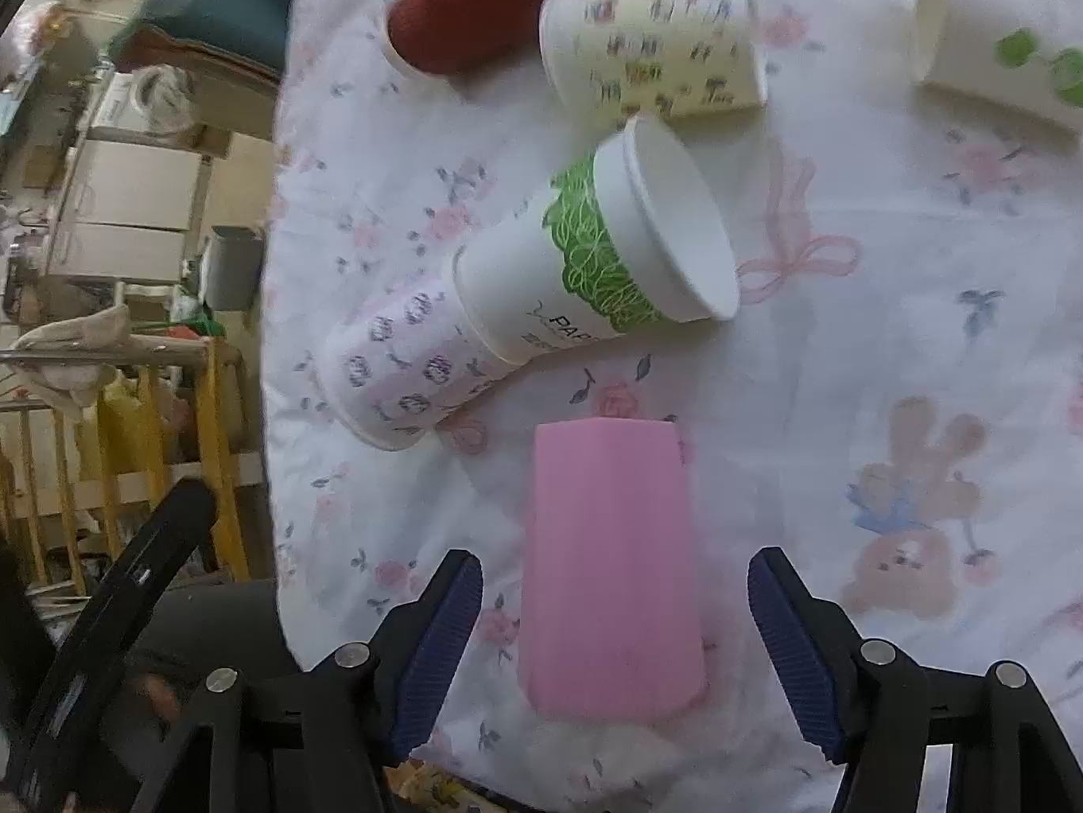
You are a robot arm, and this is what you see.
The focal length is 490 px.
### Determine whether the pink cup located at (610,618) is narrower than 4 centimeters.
No.

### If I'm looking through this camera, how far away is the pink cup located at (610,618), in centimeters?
Depth: 14.0 centimeters.

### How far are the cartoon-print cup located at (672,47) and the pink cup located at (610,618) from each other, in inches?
I get 7.2 inches.

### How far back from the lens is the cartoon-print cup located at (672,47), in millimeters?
Around 124 millimeters.

